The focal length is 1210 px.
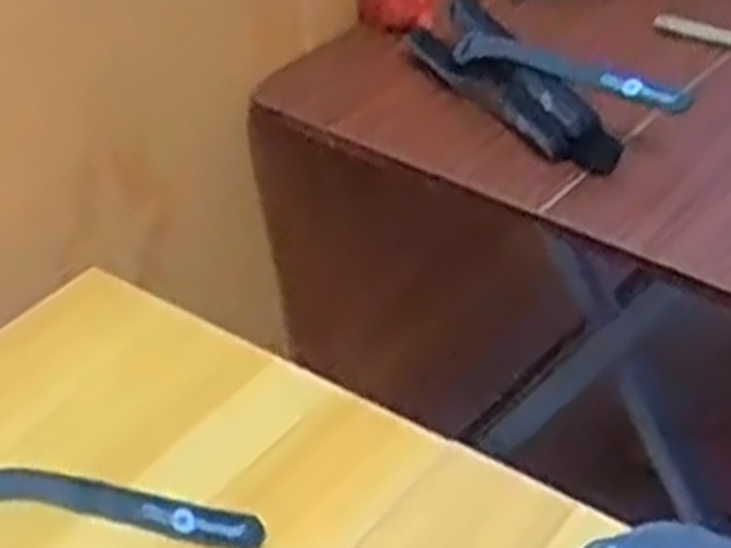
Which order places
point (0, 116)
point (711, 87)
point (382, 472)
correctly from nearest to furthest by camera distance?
point (382, 472), point (0, 116), point (711, 87)

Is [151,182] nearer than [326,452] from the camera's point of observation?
No

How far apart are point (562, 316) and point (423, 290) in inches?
5.57

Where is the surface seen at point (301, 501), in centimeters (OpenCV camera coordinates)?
(-3.7, 13.2, 71.1)

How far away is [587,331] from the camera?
3.102 ft

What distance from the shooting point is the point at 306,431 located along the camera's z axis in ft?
2.35

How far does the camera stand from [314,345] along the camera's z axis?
3.717 feet

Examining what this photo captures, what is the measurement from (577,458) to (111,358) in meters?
0.45

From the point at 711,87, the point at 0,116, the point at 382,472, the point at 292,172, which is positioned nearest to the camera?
the point at 382,472

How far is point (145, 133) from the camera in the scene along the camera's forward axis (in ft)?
3.02

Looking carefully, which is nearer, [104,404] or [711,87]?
[104,404]

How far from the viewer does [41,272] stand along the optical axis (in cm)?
87.0

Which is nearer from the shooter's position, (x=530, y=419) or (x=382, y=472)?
(x=382, y=472)

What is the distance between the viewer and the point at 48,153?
85.5 centimetres

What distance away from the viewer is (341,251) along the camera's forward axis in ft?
3.49

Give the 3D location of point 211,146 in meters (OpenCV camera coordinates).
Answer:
(-0.122, -0.101, 0.971)

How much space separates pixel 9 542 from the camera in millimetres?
640

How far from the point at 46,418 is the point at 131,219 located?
0.769 ft

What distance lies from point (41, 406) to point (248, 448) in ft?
0.42

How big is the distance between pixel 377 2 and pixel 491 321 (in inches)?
11.06

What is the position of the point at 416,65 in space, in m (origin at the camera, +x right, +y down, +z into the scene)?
(0.040, -0.165, 0.956)

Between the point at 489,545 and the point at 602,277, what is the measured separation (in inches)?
12.13

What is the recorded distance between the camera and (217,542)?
0.63m
